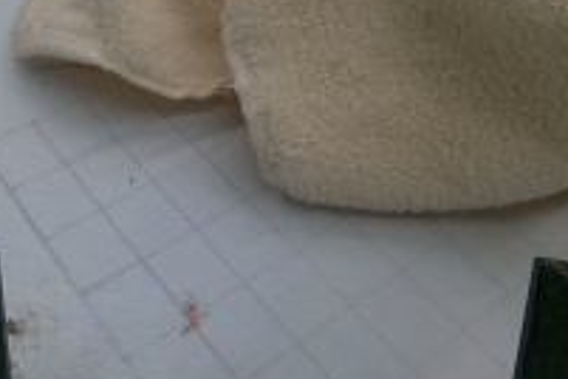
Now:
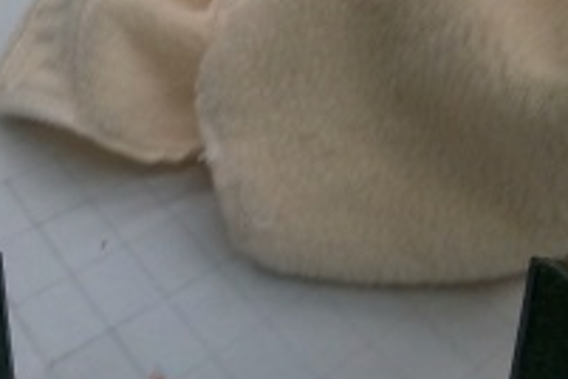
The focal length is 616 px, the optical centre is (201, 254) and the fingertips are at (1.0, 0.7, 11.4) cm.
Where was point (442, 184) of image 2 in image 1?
[474, 106]
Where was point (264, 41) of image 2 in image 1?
out of view
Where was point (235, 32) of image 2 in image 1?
out of view
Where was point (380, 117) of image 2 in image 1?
[409, 41]
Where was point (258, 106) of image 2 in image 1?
[286, 34]
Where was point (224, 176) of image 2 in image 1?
[253, 105]
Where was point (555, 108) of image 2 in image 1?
out of view
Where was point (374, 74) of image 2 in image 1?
out of view
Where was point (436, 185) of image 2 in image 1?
[468, 107]
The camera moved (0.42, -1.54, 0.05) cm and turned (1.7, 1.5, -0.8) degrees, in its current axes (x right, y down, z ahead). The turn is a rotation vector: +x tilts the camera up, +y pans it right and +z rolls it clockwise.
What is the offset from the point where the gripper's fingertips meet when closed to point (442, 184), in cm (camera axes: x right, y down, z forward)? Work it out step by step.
Same point in image 1: (474, 106)
Lens distortion: small
With the camera's turn undone = (474, 106) rotated by (-1.7, -1.5, 0.8) degrees = (455, 130)
Disparity in y = 130 - 184 = -54 px
Pixels from centre = 130 - 254 = -124 px
Depth = (focal length × move down - pixels from centre × move ahead) / disparity = (616 × (-1.54) - (-124) × 0.05) / (-54) = (-948.64 - (-6.2)) / (-54) = -942.44 / (-54) = 17.5 cm
Right of the camera = (x - centre x) × depth / focal length = (442 - 201) × 17.5 / 616 = 6.8 cm
Down from the camera = (y - centre y) × depth / focal length = (184 - 254) × 17.5 / 616 = -2.0 cm
From the fingertips = (right, down, depth) - fingertips = (6.8, -2.0, 17.5) - (1.0, 0.7, 11.4) = (5.8, -2.7, 6.1) cm
Between the fingers? no
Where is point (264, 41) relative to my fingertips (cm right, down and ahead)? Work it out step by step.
Same point in image 1: out of view, so can't triangulate
Depth ≈ 18.1 cm
Right of the camera = (x - centre x) × depth / focal length = (264 - 201) × 18.1 / 616 = 1.9 cm
Down from the camera = (y - centre y) × depth / focal length = (41 - 254) × 18.1 / 616 = -6.3 cm
From the fingertips = (right, down, depth) - fingertips = (1.9, -6.3, 18.1) - (1.0, 0.7, 11.4) = (0.9, -7.0, 6.7) cm
Between the fingers? no
